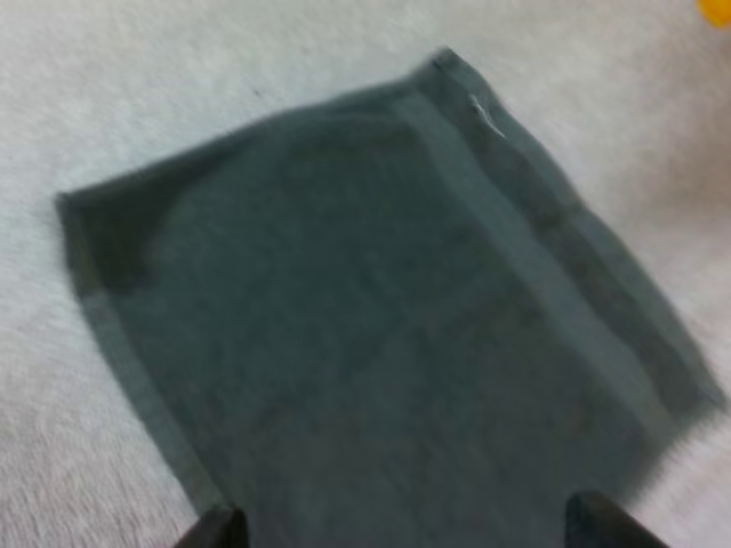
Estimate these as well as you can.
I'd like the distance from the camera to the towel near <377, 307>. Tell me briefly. Close to 13 inches.
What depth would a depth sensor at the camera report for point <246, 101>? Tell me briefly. Close to 14 inches.
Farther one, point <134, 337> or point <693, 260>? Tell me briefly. Point <693, 260>, by depth.
